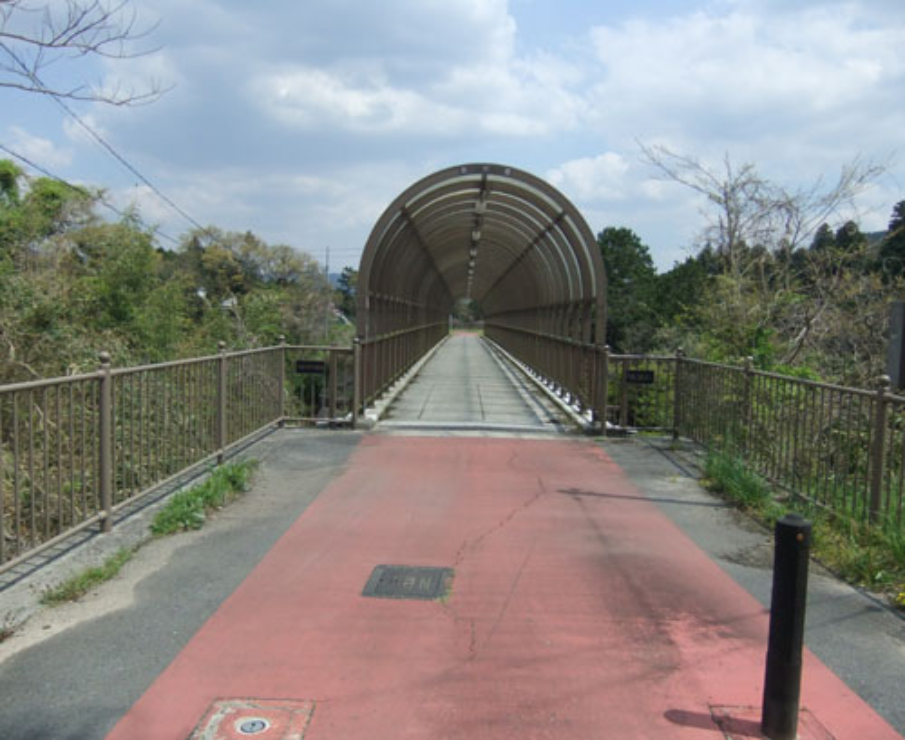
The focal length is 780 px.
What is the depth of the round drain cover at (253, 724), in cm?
289.1
